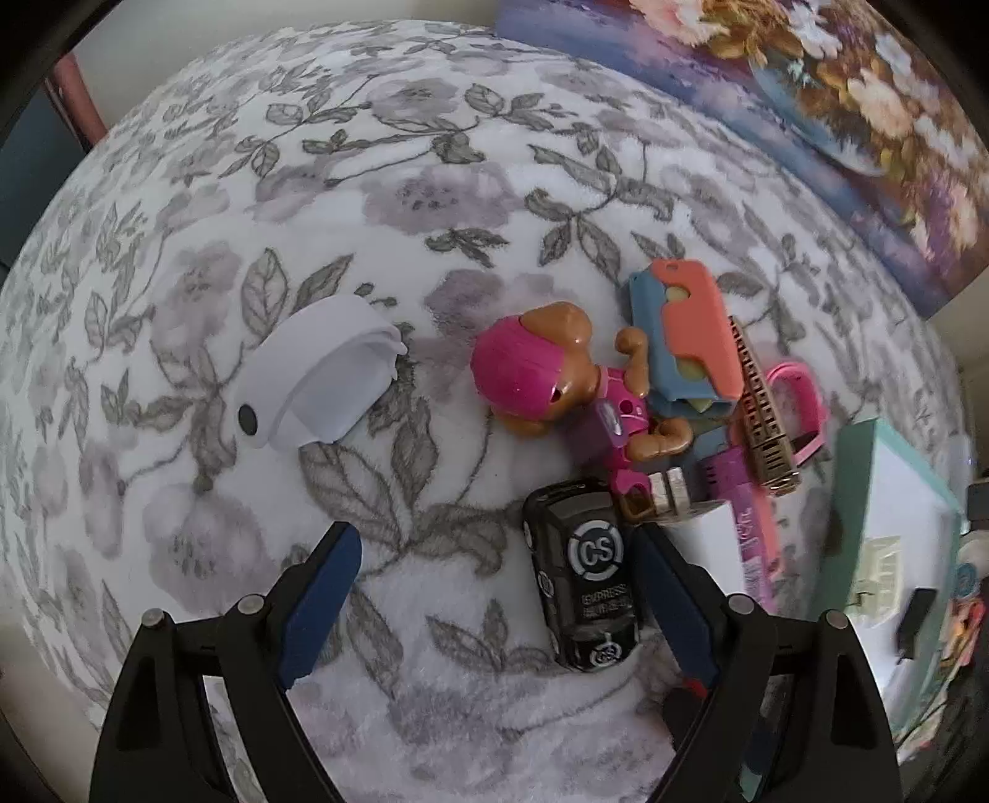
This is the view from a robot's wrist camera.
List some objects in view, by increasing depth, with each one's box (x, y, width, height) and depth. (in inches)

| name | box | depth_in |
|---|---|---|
| purple tube | [701, 447, 74, 166] | 4.6 |
| orange and blue toy | [628, 259, 116, 160] | 4.8 |
| white plastic cap | [236, 295, 171, 155] | 5.1 |
| pink plastic ring | [766, 361, 62, 105] | 5.9 |

